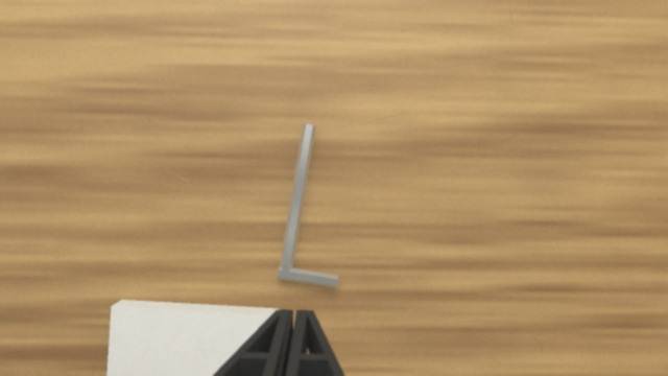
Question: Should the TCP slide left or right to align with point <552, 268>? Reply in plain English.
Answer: I'm going with right.

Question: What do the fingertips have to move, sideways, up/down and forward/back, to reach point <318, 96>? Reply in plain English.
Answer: Looks like 0.001 m right, 0.030 m up and 0.079 m forward.

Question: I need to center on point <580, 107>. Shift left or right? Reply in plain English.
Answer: Right, judging by the image.

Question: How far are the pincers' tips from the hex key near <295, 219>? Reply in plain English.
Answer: The fingertips are 0.064 m from the hex key near <295, 219>.

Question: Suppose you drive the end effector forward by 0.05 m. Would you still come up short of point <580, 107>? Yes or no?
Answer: yes

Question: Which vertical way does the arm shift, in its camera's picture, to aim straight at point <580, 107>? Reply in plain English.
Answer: Head up to aim at point <580, 107>.

